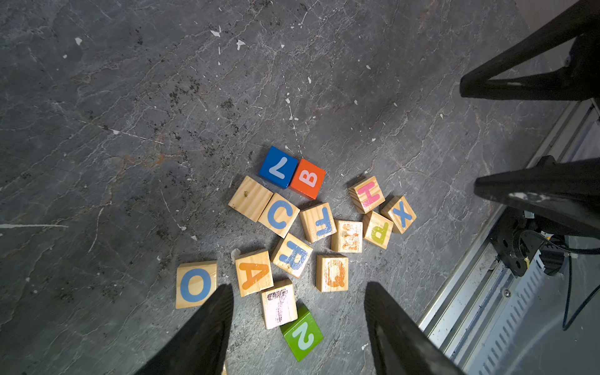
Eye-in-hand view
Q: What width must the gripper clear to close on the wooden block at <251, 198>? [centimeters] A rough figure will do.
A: 3 cm.
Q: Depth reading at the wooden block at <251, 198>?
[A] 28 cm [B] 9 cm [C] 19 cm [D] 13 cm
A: C
